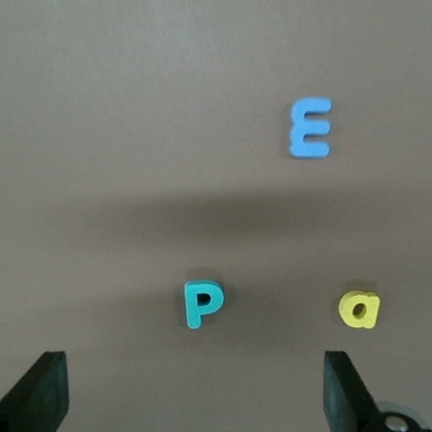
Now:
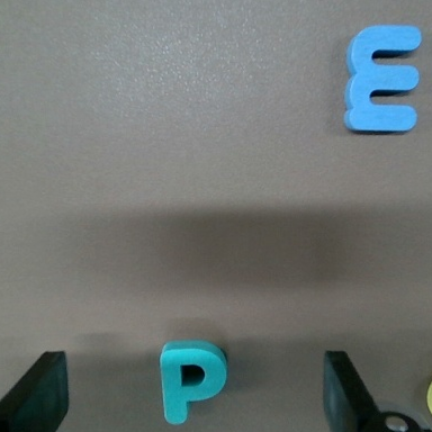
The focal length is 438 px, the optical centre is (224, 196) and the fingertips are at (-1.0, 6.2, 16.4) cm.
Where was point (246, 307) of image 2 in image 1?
[234, 259]
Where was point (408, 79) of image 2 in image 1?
[324, 127]
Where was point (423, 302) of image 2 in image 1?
[336, 252]
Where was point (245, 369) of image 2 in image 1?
[234, 295]
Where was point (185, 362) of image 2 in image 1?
[199, 292]
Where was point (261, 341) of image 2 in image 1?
[243, 278]
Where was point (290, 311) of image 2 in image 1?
[261, 259]
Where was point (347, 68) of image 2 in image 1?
[289, 121]
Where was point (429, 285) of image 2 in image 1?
[339, 243]
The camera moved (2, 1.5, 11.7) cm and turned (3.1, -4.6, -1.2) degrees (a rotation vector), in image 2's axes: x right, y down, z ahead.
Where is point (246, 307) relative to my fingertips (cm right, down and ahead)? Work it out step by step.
Match in image 1: (234, 259)
Lens distortion: small
Without the rotation = (234, 259) rotated by (-3.1, 4.6, 1.2) degrees = (268, 284)
Parallax in y = 284 - 307 = -23 px
Pixels from centre = 284 - 196 = 88 px
Depth = (focal length · move down - pixels from centre · move ahead) / parallax = (438 · 1.5 - 88 · 11.7) / (-23) = (657 - 1029.6) / (-23) = -372.6 / (-23) = 16.2 cm
Right of the camera = (x - centre x) · depth / focal length = (246 - 224) · 16.2 / 438 = 0.8 cm
Down from the camera = (y - centre y) · depth / focal length = (307 - 196) · 16.2 / 438 = 4.1 cm
Offset = (right, down, depth) - fingertips = (0.8, 4.1, 16.2) - (-1.0, 6.2, 16.4) = (1.8, -2.1, -0.2) cm
If I closed now, would that point be between the fingertips? no
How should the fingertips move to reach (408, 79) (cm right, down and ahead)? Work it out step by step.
Match in image 1: (324, 127)
Lens distortion: small
Without the rotation = (324, 127) rotated by (-3.1, 4.6, 1.2) degrees = (362, 152)
Parallax in y = 152 - 79 = 73 px
Pixels from centre = 152 - 196 = -44 px
Depth = (focal length · move down - pixels from centre · move ahead) / parallax = (438 · 1.5 - (-44) · 11.7) / 73 = (657 - (-514.8)) / 73 = 1171.8 / 73 = 16.1 cm
Right of the camera = (x - centre x) · depth / focal length = (408 - 224) · 16.1 / 438 = 6.8 cm
Down from the camera = (y - centre y) · depth / focal length = (79 - 196) · 16.1 / 438 = -4.3 cm
Offset = (right, down, depth) - fingertips = (6.8, -4.3, 16.1) - (-1.0, 6.2, 16.4) = (7.8, -10.5, -0.3) cm
If I closed now, would that point be between the fingertips? no
